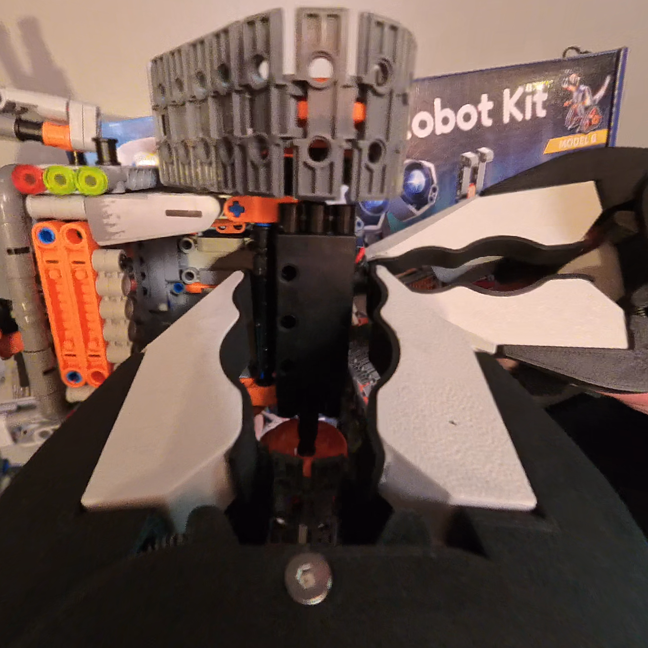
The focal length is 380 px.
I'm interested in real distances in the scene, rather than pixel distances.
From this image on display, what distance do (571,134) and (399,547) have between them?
28.2 cm

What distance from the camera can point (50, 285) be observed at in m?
0.127

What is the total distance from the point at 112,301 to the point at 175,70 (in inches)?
2.96

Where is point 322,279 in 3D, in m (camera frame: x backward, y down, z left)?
(-0.120, -0.014, 0.001)

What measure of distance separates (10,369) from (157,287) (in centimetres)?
7.8

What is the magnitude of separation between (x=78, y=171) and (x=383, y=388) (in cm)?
11.2

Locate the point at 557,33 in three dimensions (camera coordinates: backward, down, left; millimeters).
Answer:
(-273, -208, -166)

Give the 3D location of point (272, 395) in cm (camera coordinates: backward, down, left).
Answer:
(-13.8, 2.5, 1.9)

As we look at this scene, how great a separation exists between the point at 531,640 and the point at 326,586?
2.4 cm

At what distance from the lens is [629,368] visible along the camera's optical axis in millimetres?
131

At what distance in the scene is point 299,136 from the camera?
9.2 cm

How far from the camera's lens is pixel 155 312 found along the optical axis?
0.463 ft

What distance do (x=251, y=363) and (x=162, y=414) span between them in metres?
0.061

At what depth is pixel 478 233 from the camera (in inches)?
5.89

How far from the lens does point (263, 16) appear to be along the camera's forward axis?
81 millimetres

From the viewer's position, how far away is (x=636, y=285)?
14.4 centimetres

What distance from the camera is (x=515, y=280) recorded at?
177mm

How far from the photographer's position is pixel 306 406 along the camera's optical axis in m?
0.132
